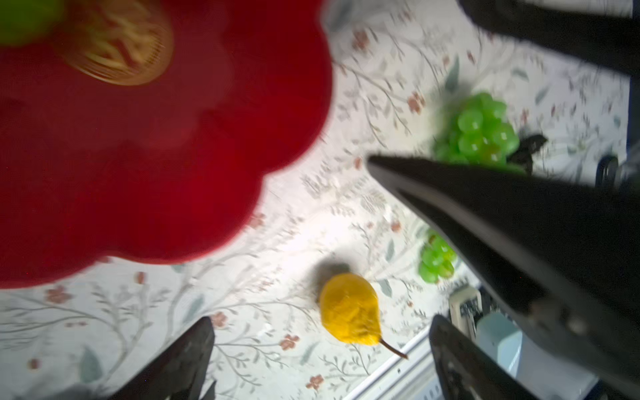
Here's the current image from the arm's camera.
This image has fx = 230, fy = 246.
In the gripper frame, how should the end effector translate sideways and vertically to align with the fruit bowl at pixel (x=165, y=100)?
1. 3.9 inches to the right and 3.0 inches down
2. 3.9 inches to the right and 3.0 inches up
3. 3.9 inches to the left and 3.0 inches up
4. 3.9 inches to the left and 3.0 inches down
3

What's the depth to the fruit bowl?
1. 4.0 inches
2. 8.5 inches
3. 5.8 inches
3

